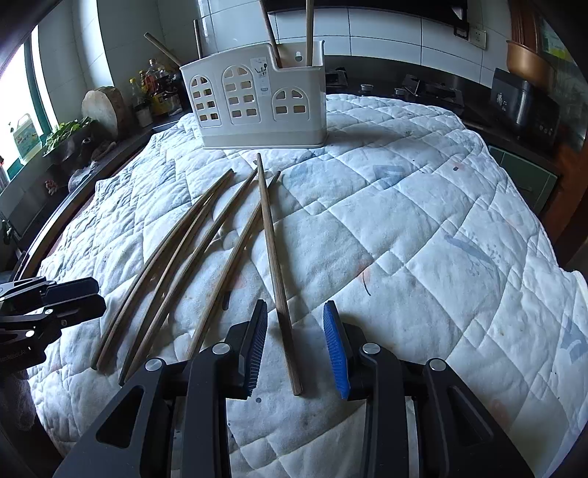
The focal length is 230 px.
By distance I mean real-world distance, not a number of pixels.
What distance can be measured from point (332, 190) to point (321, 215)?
0.038 metres

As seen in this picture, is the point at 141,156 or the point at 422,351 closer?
the point at 422,351

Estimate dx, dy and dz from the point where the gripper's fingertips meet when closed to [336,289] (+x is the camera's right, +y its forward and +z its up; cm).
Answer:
(2.7, 1.4, 1.2)

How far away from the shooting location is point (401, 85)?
0.702 m

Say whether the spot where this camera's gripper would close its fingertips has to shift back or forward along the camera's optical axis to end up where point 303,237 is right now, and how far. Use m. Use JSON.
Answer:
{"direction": "forward", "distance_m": 0.045}

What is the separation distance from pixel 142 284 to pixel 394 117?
0.464 meters

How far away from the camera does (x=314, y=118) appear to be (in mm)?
241

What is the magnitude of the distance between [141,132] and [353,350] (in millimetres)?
975

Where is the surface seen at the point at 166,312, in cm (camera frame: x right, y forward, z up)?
(-8.9, 13.8, -4.4)

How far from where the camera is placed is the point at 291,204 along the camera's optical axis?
7.91 inches

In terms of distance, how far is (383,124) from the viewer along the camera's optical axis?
319 mm

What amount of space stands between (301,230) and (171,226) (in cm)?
12.9

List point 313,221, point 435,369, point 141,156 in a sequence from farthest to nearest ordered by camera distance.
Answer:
point 141,156, point 313,221, point 435,369

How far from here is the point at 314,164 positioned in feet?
0.799

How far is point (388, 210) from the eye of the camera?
0.184 m

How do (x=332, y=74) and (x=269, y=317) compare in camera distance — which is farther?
(x=332, y=74)

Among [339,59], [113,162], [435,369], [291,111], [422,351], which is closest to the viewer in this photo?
[435,369]

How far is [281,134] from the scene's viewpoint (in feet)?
0.868

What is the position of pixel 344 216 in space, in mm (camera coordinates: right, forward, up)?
(43, 185, 28)

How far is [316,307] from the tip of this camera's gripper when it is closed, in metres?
0.015

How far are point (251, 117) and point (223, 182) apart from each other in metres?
0.101

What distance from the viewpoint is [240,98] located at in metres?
0.232

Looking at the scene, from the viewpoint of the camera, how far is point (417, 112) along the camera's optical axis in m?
0.367

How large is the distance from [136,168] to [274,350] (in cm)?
41.9

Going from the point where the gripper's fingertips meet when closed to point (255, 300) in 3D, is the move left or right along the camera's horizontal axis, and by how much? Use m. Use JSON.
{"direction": "left", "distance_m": 0.025}

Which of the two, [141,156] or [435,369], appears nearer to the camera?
[435,369]

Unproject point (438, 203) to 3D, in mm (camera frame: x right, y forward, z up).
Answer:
(142, 185, 46)
